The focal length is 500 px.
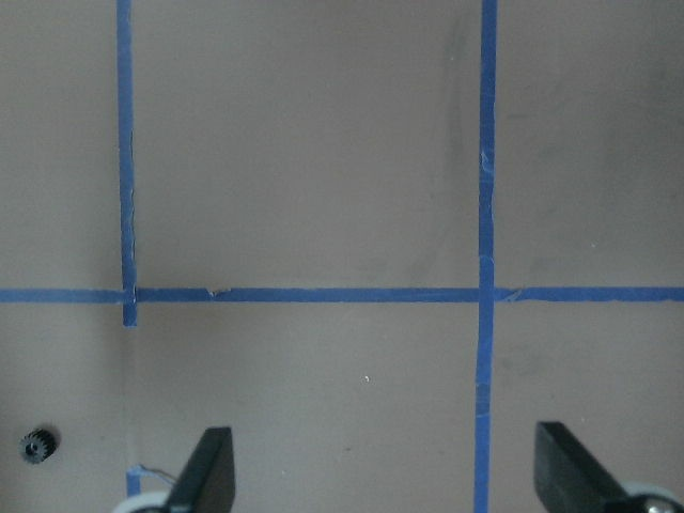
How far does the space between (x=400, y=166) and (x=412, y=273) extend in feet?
0.24

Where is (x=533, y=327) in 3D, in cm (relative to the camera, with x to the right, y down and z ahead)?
(12.9, 4.8, 34.0)

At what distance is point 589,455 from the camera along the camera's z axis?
0.404 feet

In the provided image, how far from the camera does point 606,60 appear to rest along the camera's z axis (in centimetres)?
32.7

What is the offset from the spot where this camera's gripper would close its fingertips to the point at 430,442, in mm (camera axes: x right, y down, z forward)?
(48, 73, 187)

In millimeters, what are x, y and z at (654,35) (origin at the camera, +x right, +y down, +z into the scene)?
(204, -145, 325)

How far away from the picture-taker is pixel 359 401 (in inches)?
13.63

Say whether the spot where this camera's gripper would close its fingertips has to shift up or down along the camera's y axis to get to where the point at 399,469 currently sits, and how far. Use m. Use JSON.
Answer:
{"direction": "down", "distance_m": 0.092}

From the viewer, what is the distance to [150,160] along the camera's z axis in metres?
0.34

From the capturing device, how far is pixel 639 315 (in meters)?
0.34

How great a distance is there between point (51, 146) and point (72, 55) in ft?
0.21

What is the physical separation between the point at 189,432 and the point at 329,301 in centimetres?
13.6

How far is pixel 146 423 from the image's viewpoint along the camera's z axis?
352 millimetres

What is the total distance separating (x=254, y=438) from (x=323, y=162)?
7.81 inches

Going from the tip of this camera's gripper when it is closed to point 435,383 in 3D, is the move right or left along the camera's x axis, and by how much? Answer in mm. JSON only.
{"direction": "right", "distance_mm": 51}

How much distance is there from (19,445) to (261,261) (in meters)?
0.22

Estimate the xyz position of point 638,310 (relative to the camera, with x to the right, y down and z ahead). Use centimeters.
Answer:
(20.0, 3.7, 33.7)

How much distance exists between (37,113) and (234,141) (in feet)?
0.45

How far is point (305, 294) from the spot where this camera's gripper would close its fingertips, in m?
0.19

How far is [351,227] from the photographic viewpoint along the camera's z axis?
1.110 ft

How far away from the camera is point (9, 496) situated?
0.36 m

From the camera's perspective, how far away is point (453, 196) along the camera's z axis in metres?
0.34
